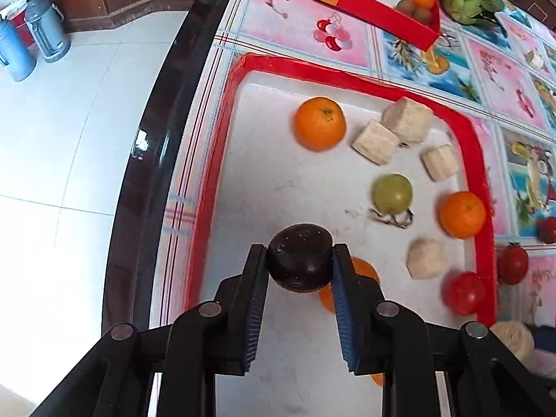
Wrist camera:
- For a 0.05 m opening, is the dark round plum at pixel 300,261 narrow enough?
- yes
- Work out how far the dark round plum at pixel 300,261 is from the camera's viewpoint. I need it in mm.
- 109 mm
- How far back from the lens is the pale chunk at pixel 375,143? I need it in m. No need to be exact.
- 0.20 m
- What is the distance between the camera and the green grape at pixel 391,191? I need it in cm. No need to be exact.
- 19 cm
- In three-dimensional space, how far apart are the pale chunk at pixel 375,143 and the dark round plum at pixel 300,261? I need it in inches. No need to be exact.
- 5 in
